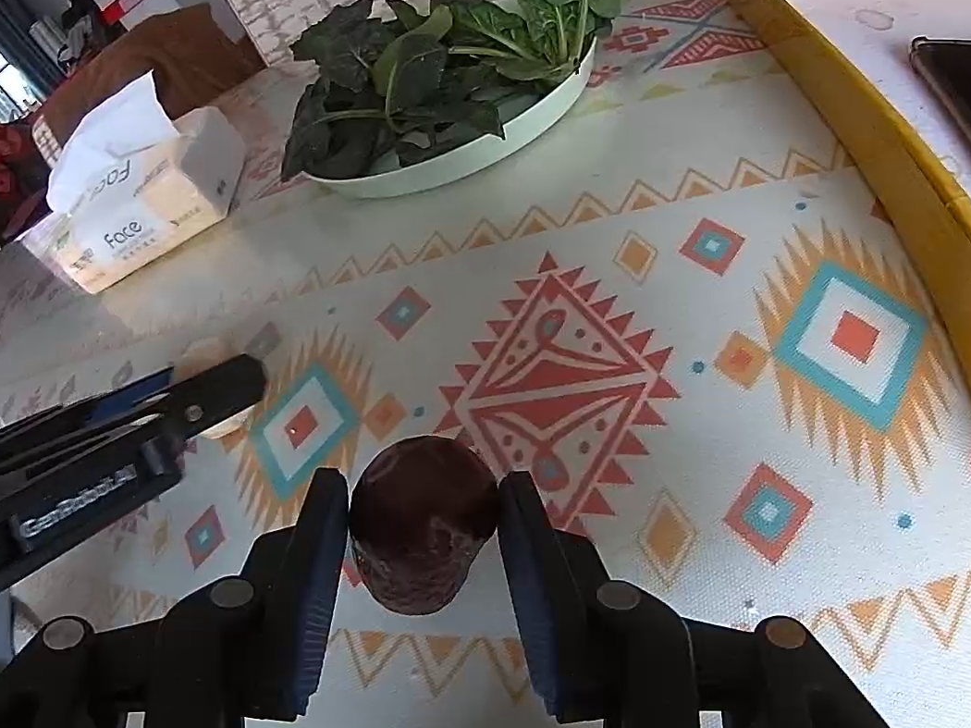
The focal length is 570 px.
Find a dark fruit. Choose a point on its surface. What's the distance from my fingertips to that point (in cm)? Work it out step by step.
Where the fingertips would meet: pixel (421, 494), depth ≈ 12.9 cm
Dark fruit: pixel (423, 511), depth ≈ 11.3 cm
Forward = object depth - fingertip depth = 11.3 - 12.9 = -1.6 cm
Right of the fingertips ≈ 0.0 cm
Down from the fingertips ≈ -0.1 cm
Distance = √(forward² + right² + down²) = √((-1.6)² + 0.0² + (-0.1)²) = 1.6 cm
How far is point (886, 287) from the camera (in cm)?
12.4
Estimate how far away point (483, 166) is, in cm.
23.8
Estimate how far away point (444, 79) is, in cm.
21.4
